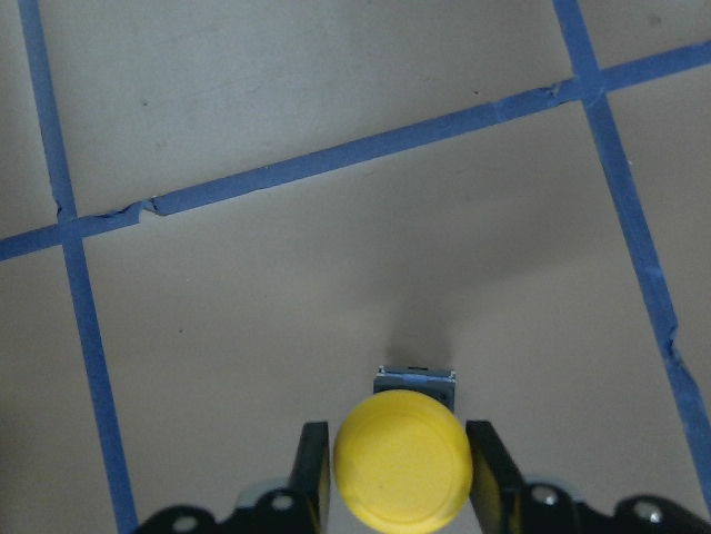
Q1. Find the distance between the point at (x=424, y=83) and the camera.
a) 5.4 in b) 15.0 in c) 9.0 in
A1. c

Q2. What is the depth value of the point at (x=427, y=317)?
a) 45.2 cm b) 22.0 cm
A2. b

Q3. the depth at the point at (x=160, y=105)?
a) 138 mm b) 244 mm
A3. b

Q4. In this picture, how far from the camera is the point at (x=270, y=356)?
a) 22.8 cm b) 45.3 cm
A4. a

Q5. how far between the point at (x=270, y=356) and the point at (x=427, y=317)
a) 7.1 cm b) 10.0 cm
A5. a

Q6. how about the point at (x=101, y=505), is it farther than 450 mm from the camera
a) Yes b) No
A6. b

